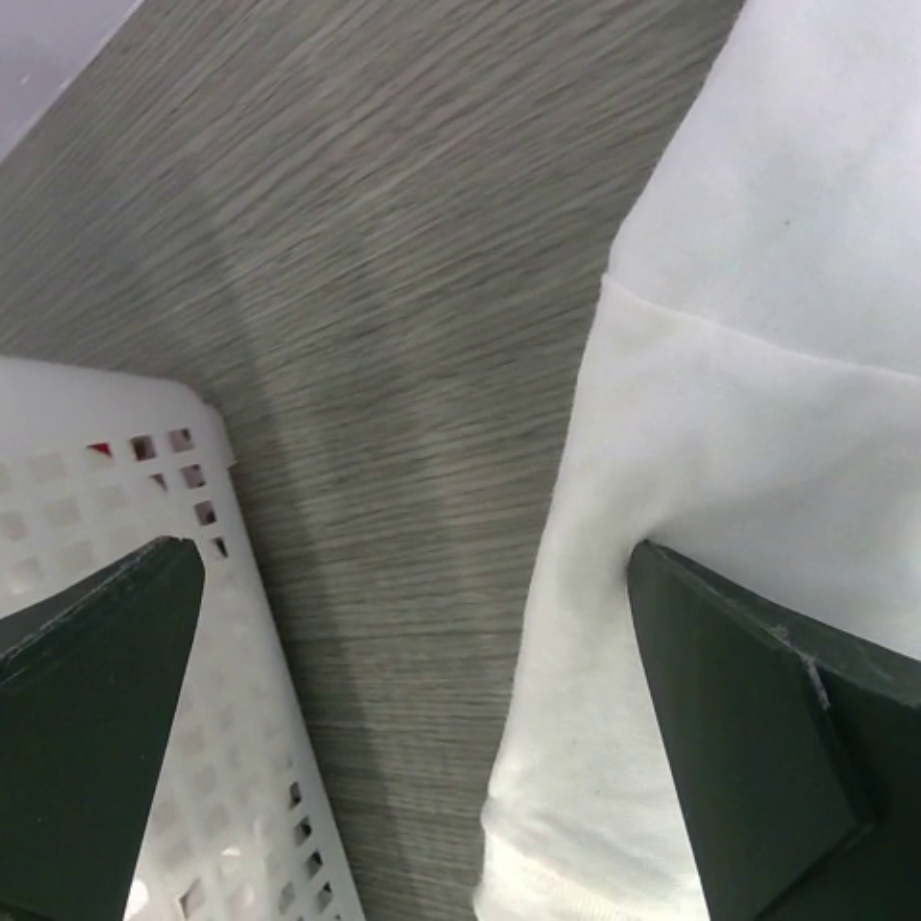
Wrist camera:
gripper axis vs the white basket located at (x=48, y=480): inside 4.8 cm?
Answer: no
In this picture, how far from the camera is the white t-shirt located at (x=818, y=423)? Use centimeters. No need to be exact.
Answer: 12
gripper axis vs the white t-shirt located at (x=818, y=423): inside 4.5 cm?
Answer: no
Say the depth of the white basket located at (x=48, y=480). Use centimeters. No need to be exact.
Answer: 17
